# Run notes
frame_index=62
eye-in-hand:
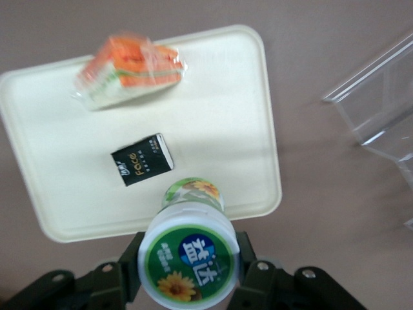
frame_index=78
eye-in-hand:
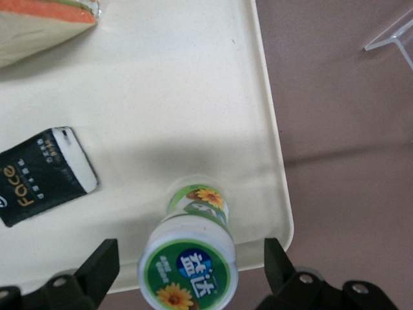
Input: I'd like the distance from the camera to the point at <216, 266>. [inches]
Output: Around 5.0 inches.
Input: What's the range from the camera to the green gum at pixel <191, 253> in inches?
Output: Around 4.9 inches.
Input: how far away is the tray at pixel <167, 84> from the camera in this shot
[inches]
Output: Around 7.6 inches.
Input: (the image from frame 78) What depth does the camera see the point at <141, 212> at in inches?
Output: Around 8.4 inches.
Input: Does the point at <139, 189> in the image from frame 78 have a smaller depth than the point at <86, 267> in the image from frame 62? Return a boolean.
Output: True
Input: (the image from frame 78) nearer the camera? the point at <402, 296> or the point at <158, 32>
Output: The point at <158, 32>.
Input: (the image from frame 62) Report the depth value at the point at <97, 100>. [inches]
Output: Around 12.8 inches.
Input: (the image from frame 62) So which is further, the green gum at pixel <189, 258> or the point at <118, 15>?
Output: The point at <118, 15>.
